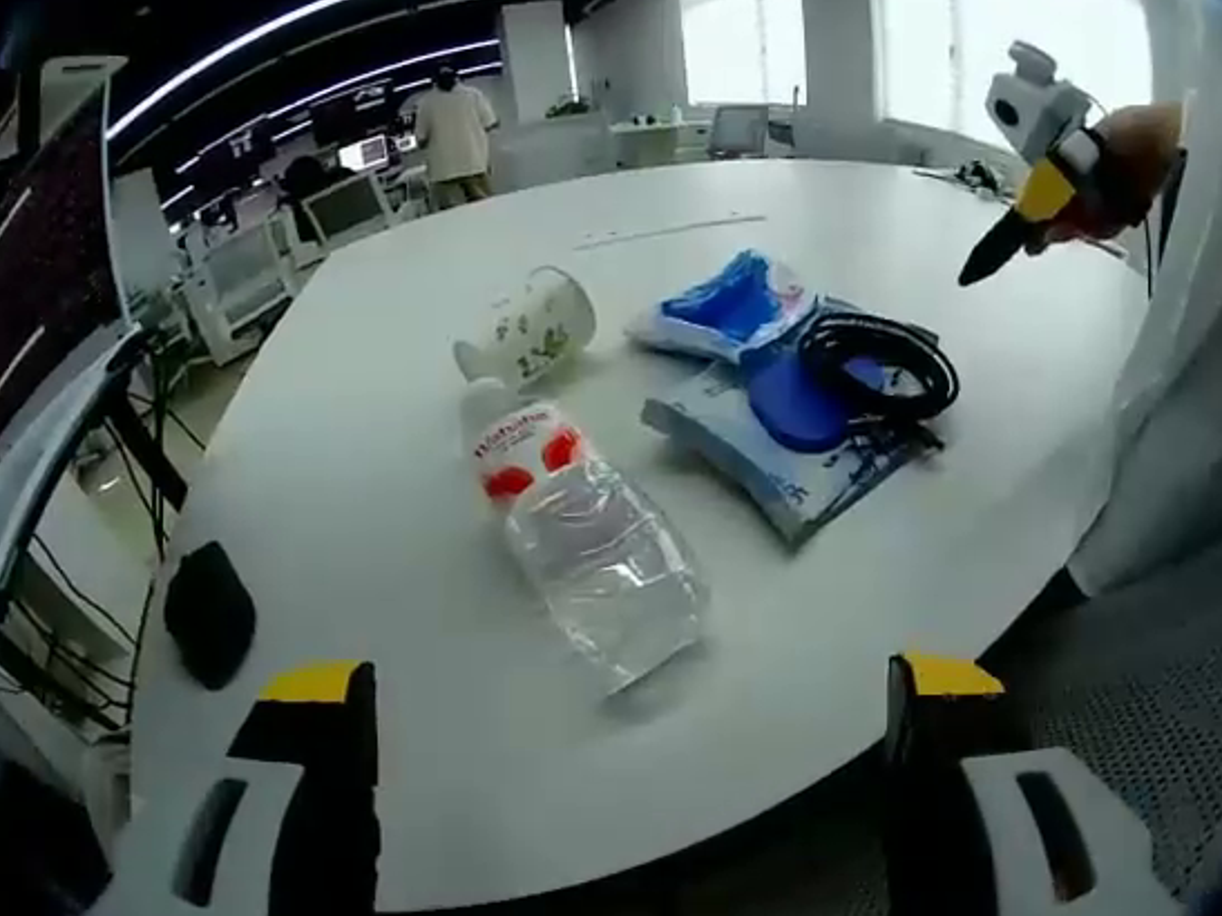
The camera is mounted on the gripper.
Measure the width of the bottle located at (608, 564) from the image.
Best guess: 5.0 cm.
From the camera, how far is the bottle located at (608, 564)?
Around 16.3 cm.
